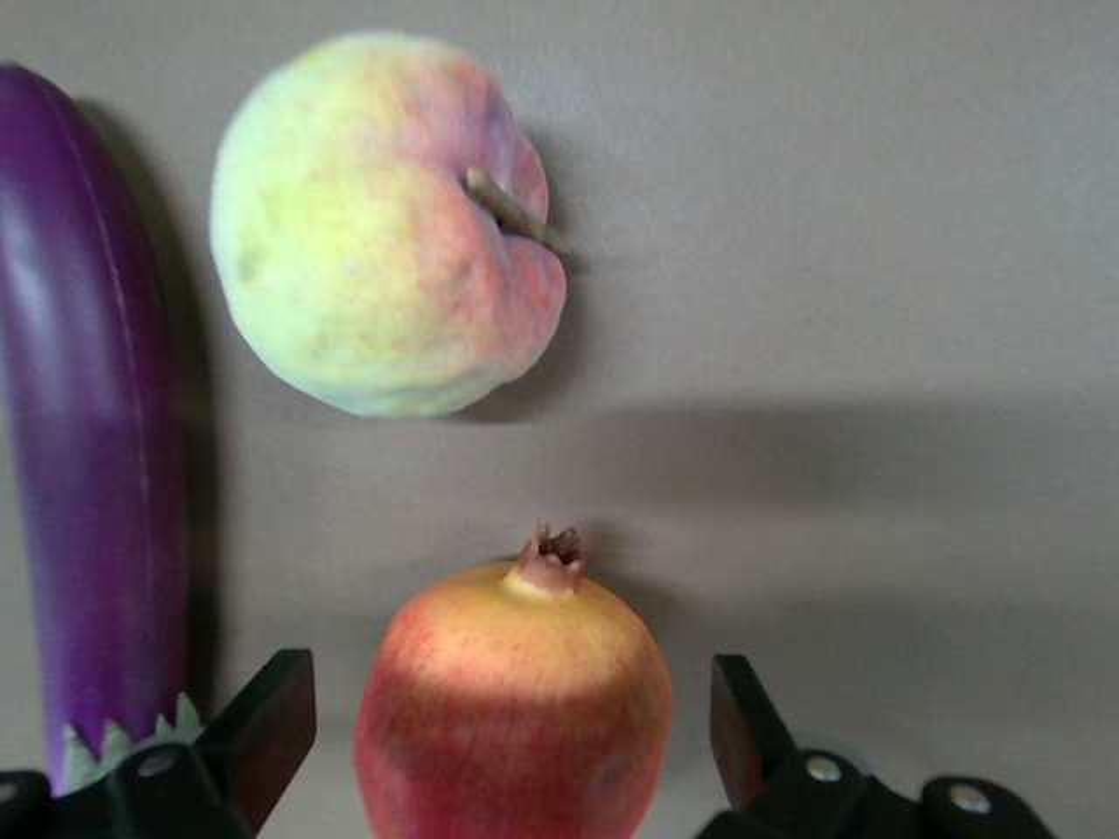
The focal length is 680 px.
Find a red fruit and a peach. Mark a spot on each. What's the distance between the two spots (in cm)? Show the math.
Red fruit: at (514, 715), depth ≈ 13.7 cm
Peach: at (378, 289), depth ≈ 12.3 cm
Gap in the image plane ≈ 8.7 cm
Depth gap = 13.7 − 12.3 = 1.4 cm
Distance = √(gap in the image plane² + depth gap²) = √(8.7² + 1.4²) = 8.8 cm
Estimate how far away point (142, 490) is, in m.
0.18
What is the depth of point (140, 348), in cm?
17.9
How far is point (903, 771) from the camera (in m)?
0.20
